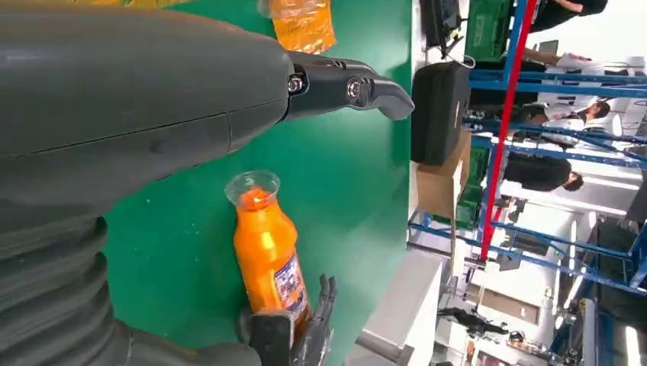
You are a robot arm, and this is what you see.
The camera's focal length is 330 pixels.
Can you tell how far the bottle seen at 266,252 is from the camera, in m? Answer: That's 0.381 meters.
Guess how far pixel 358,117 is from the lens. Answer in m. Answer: 0.610 meters or so.
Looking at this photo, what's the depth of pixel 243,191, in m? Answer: About 0.370 meters.
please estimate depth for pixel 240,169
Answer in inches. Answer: 15.9 inches from the camera.
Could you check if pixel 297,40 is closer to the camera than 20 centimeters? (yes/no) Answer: no
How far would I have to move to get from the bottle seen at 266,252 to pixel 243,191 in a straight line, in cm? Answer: About 7.5 centimeters, straight-line.
